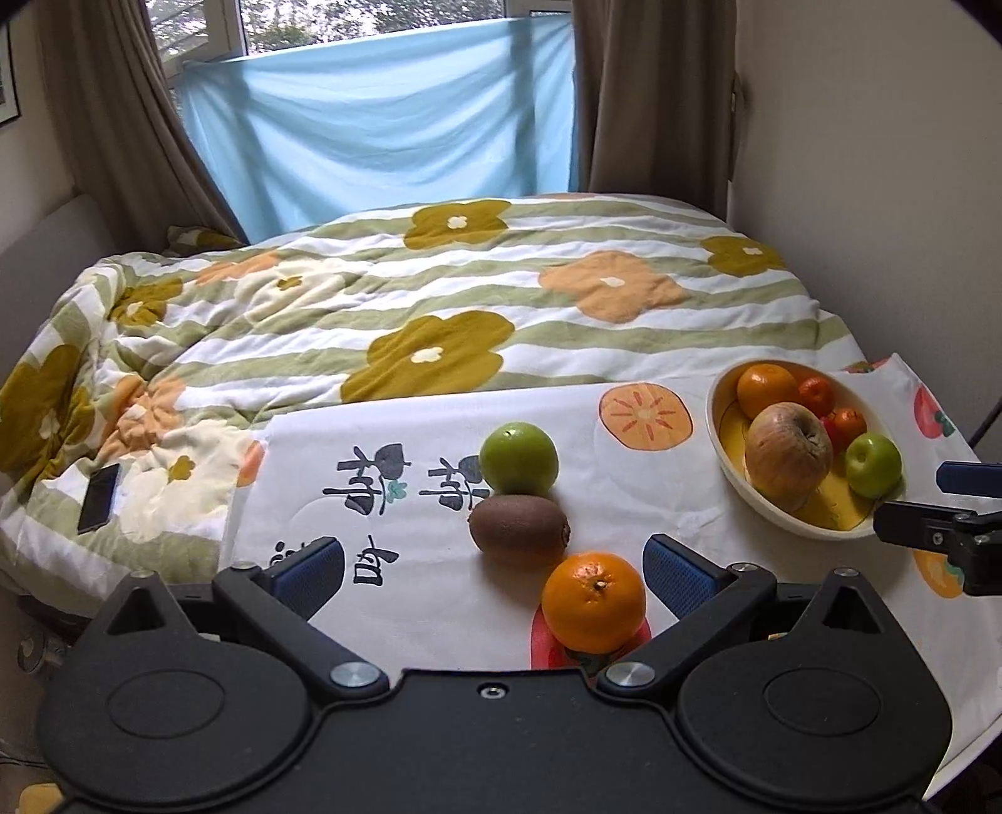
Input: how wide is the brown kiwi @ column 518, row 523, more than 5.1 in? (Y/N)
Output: N
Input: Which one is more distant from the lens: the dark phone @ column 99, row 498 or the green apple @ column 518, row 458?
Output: the dark phone
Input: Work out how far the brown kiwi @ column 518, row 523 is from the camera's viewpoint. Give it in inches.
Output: 11.4 in
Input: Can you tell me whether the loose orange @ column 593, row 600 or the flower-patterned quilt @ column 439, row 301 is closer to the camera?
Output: the loose orange
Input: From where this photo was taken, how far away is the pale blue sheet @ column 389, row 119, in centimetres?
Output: 124.6 cm
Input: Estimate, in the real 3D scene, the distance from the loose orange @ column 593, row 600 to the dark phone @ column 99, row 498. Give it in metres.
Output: 0.805 m
